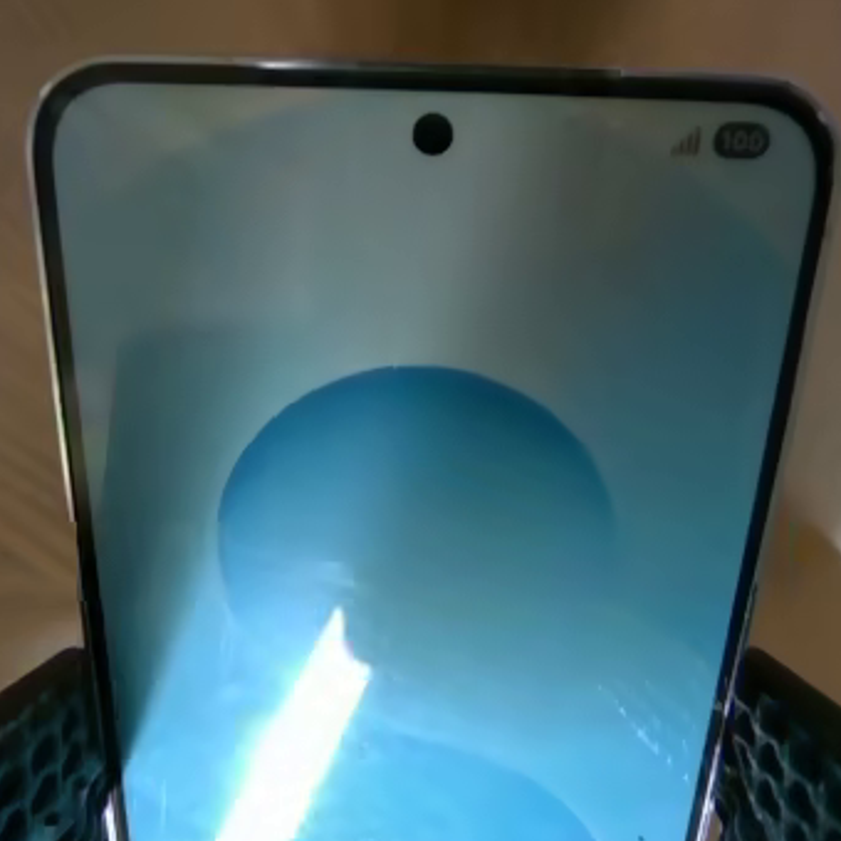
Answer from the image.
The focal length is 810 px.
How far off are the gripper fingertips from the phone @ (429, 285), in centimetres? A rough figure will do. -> 5 centimetres
